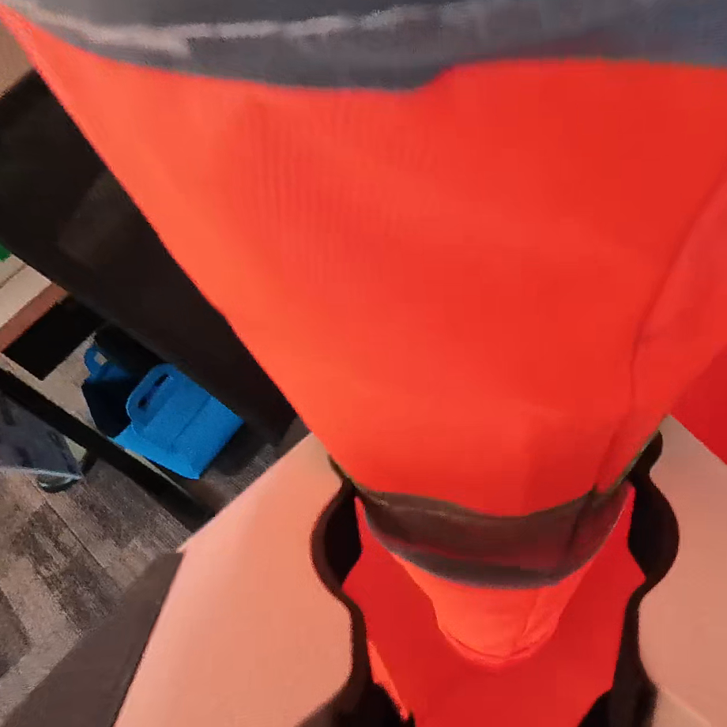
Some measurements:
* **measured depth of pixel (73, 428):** 1.840 meters
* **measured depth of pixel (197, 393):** 1.927 meters
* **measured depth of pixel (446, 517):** 0.097 meters
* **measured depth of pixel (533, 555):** 0.102 meters
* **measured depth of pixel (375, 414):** 0.079 meters
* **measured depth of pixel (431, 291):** 0.062 meters
